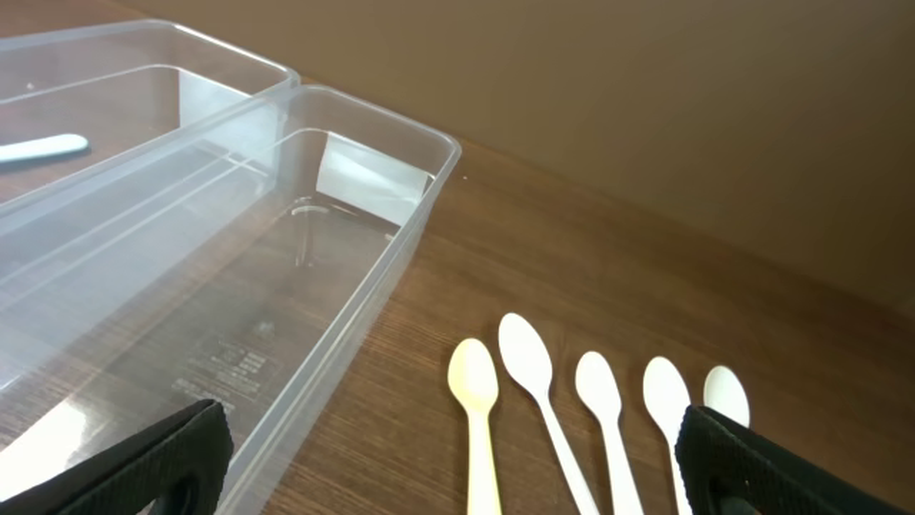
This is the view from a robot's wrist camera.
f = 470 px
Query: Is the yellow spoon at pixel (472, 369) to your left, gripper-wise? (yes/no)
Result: no
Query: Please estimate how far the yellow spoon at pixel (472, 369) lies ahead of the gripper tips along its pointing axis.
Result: 17.3 cm in the pointing direction.
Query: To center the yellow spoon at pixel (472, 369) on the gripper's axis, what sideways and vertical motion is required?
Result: Move 1.1 cm right and 12.2 cm down.
